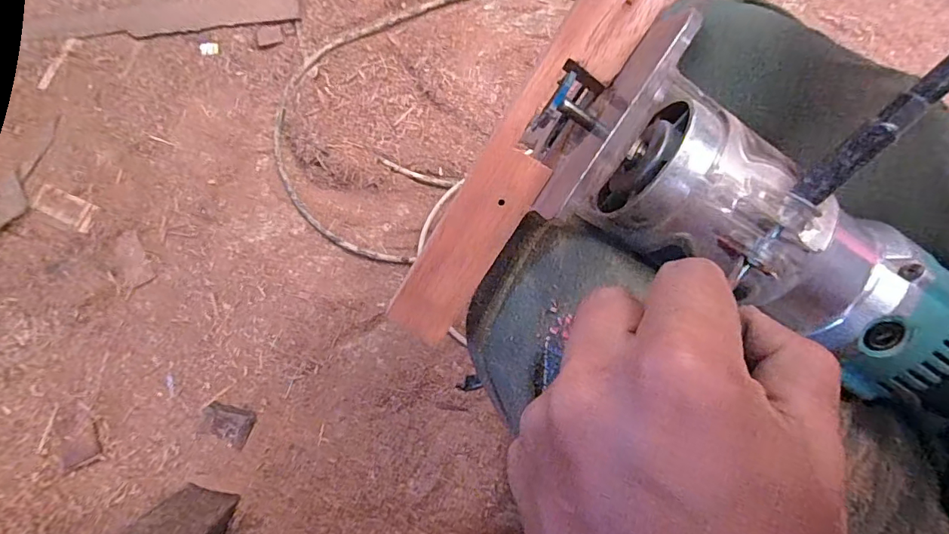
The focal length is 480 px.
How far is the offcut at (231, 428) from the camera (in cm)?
54.1
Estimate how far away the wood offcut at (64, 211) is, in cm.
61.6
